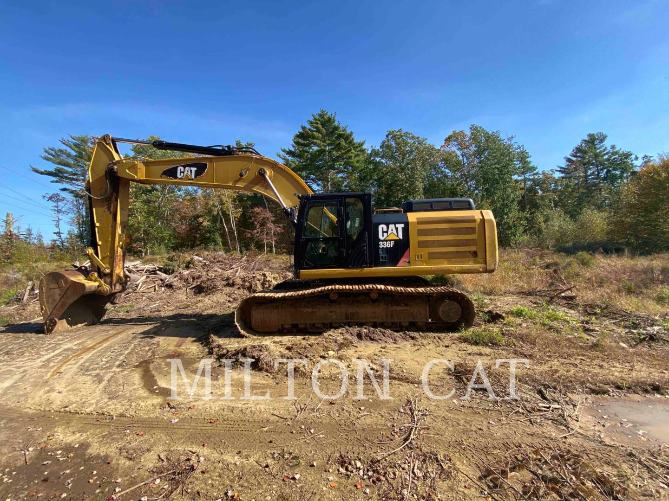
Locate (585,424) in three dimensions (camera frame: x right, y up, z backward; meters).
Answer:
(2.42, -1.68, -3.10)

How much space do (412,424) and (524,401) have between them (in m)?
1.38

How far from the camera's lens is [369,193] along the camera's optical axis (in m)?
6.30

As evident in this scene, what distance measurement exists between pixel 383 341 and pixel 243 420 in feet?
9.57

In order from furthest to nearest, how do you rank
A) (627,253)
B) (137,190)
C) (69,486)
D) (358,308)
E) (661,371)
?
(137,190) → (627,253) → (358,308) → (661,371) → (69,486)

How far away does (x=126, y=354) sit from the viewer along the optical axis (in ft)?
18.2

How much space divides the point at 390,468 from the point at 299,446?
84 cm

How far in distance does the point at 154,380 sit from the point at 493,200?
26865 mm

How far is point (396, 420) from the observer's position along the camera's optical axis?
3.23 metres

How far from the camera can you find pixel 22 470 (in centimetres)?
275

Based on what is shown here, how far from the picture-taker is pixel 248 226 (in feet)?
101

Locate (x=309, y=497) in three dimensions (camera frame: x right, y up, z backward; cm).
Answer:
(-18, -179, -232)

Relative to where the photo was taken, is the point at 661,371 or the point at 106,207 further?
the point at 106,207

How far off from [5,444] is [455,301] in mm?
6380

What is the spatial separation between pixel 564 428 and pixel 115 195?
8.46 meters

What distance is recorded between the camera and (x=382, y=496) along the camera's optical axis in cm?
229

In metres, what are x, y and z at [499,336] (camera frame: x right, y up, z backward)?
(2.77, -1.45, -5.39)

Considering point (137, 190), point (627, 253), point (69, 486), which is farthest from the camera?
point (137, 190)

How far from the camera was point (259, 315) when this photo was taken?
6250 millimetres

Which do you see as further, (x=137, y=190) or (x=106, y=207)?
(x=137, y=190)

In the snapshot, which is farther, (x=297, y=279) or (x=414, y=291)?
(x=297, y=279)

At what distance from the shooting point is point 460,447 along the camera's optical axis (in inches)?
109

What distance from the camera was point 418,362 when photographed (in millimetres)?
4723
